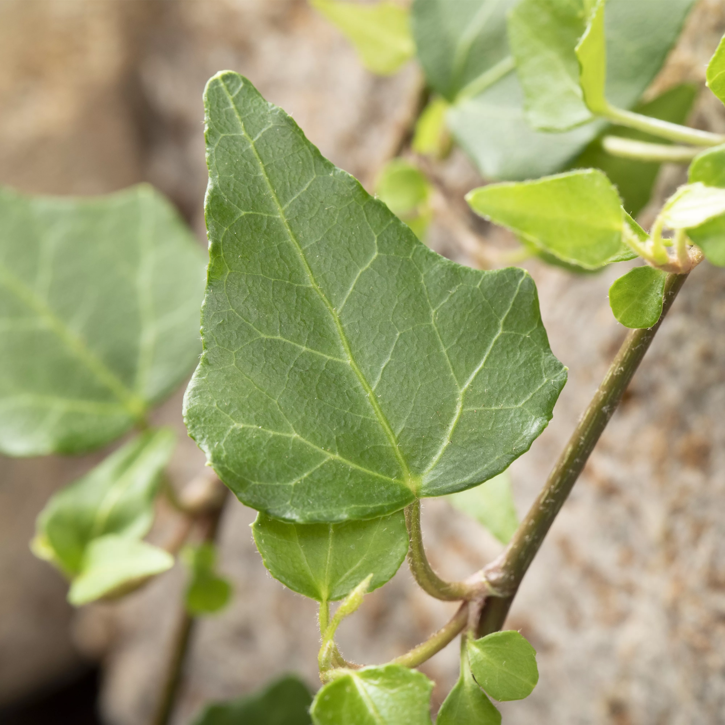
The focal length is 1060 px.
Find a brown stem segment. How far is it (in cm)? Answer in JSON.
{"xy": [565, 471], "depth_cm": 10.8}
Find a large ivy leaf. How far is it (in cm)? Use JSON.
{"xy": [349, 336], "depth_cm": 10.8}
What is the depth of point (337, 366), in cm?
10.8
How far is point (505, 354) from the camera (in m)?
0.11
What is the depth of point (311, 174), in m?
0.11
